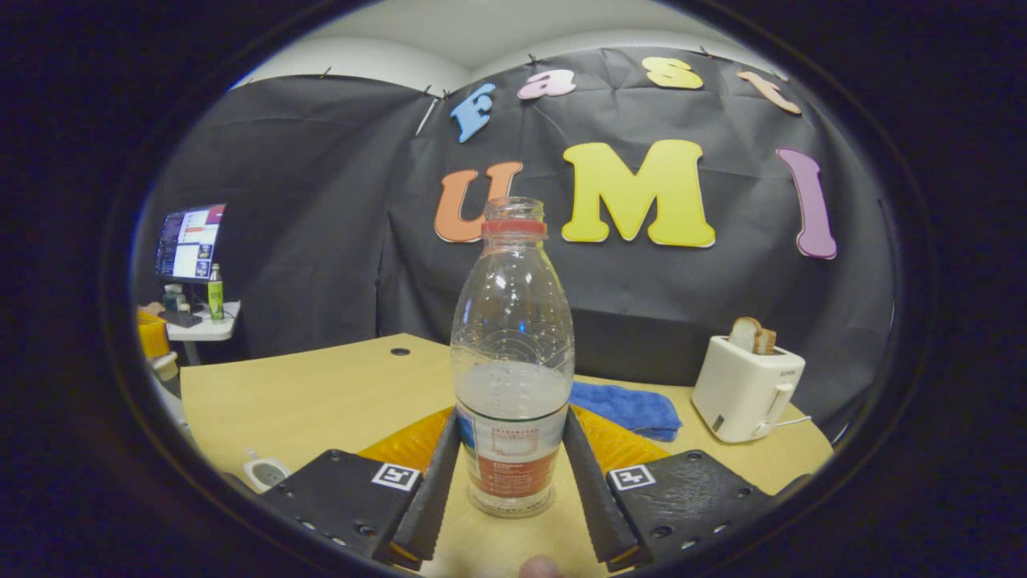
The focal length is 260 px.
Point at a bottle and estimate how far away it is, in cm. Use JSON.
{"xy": [511, 342], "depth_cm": 11.0}
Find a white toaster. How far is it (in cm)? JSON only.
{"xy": [725, 386], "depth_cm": 30.0}
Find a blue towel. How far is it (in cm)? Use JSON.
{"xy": [639, 410], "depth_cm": 35.0}
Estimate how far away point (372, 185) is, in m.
0.871
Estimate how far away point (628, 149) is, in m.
0.506
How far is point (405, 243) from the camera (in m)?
0.867
